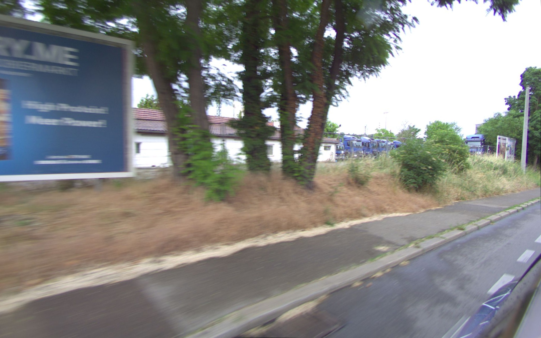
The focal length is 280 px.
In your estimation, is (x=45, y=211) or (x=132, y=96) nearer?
(x=45, y=211)

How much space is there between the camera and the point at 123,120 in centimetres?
598

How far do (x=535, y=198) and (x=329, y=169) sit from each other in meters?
10.7

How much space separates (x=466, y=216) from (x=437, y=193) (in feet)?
10.3

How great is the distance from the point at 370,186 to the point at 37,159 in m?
8.96

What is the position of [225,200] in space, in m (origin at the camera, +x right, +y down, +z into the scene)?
(-0.85, 0.69, 5.73)

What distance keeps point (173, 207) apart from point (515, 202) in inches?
553

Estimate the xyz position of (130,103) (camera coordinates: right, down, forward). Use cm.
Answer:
(-294, -130, 603)

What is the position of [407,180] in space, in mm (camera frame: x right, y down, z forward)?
(5433, 549, 10773)

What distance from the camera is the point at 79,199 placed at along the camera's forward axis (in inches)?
198

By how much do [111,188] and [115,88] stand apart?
6.61 feet

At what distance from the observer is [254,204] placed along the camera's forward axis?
590 cm

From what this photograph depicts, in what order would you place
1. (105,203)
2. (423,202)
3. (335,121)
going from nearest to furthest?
(105,203) < (423,202) < (335,121)

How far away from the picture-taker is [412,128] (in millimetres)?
64141

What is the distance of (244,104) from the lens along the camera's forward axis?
715cm

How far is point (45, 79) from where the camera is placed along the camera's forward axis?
17.2 feet

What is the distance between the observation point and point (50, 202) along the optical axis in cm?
477

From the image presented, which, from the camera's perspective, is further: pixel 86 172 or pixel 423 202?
pixel 423 202

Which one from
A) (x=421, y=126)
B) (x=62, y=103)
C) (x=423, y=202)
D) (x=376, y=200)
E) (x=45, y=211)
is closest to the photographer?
(x=45, y=211)

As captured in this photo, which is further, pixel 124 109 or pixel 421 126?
pixel 421 126

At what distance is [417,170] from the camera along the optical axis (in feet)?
35.7

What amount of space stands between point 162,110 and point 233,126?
225cm

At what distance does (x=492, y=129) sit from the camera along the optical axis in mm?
33125
